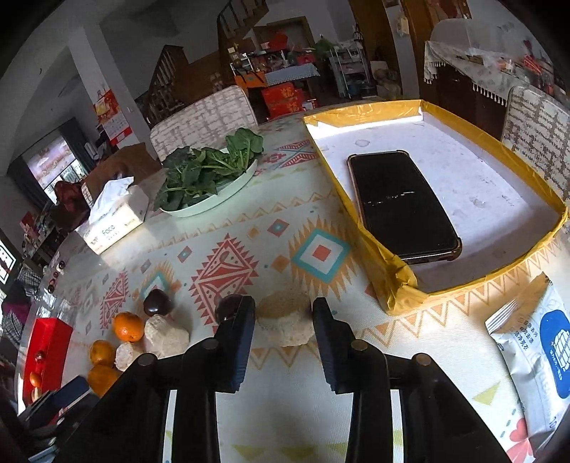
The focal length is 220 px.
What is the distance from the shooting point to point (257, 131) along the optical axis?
1.494 ft

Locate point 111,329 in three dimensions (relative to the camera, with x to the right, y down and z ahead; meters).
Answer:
(-0.210, 0.103, 0.195)

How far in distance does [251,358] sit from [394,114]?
1.320 ft

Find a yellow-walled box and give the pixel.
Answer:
(371, 228)

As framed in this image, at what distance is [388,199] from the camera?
175 mm

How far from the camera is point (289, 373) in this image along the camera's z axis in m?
0.123

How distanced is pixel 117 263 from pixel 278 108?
6.696ft

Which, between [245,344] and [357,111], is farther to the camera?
[357,111]

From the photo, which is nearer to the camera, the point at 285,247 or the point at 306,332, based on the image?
the point at 306,332

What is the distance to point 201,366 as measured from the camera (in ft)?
0.210

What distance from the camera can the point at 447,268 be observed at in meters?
0.128

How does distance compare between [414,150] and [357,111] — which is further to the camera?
[357,111]

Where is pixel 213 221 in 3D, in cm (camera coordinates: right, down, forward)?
(-8.5, -3.0, 26.2)

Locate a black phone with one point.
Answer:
(403,207)

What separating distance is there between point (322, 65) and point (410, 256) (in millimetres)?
4044

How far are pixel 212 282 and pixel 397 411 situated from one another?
0.596 ft

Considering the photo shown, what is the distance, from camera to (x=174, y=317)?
0.592ft

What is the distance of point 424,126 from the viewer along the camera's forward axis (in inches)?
10.63

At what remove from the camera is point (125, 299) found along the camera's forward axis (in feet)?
0.725
